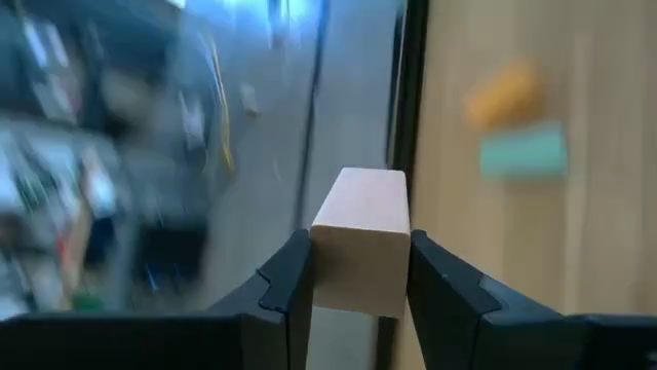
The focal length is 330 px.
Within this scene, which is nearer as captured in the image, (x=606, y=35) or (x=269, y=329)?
(x=269, y=329)

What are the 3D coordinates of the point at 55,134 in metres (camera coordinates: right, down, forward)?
(-1.503, -0.299, 1.792)

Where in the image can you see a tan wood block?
[359, 238]

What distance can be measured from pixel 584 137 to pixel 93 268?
2.065 m

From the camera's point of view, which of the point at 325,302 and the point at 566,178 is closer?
the point at 325,302

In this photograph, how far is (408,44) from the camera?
1.340ft

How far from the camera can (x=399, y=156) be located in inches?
15.40

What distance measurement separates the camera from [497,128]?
0.326m

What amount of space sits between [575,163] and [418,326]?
26.4cm

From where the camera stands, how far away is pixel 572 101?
28.1 centimetres

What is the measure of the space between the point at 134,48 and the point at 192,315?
2.547 metres

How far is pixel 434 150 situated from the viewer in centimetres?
37.5

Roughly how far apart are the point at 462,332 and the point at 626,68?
12.12 inches

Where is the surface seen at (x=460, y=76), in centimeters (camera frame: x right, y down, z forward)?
(14.2, -12.4, 36.5)

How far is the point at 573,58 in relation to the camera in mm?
286

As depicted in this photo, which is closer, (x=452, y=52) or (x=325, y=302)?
(x=325, y=302)

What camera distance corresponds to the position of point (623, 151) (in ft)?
0.822

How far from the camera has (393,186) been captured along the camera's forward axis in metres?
0.139
